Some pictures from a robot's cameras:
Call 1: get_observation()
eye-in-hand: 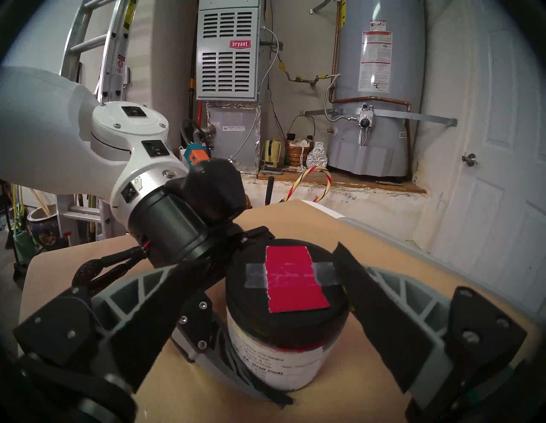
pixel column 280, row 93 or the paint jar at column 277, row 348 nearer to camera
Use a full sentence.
Weighing pixel column 280, row 93 against the paint jar at column 277, row 348 for camera distance, the nearer is the paint jar at column 277, row 348.

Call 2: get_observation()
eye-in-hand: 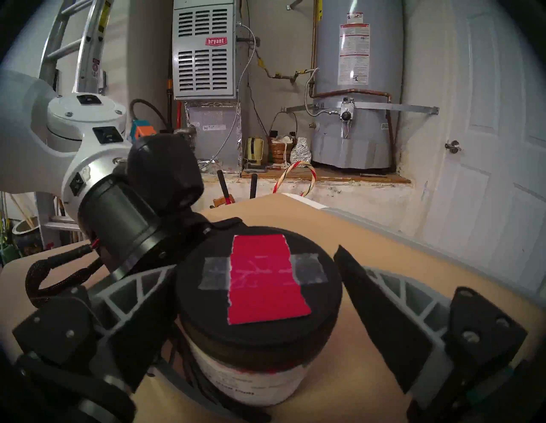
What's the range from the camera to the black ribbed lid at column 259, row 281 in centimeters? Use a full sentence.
The distance from the camera to the black ribbed lid at column 259, row 281 comes out to 8.1 centimetres.

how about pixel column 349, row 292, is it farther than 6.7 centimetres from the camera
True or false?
True.

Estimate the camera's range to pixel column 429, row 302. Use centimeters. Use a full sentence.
From the viewpoint of this photo, pixel column 429, row 302 is 6.3 centimetres away.

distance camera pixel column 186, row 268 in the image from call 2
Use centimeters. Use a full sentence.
Pixel column 186, row 268 in the image from call 2 appears at a camera distance of 8.5 centimetres.

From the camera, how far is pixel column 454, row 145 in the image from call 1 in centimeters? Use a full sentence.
Judging by eye, pixel column 454, row 145 in the image from call 1 is 104.1 centimetres from the camera.

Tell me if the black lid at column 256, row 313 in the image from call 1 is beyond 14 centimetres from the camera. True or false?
False.

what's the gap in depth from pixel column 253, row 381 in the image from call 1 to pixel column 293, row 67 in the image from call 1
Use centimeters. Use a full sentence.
The depth gap between pixel column 253, row 381 in the image from call 1 and the farther pixel column 293, row 67 in the image from call 1 is 151.8 centimetres.

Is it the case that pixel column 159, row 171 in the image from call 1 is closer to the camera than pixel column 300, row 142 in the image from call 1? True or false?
True.

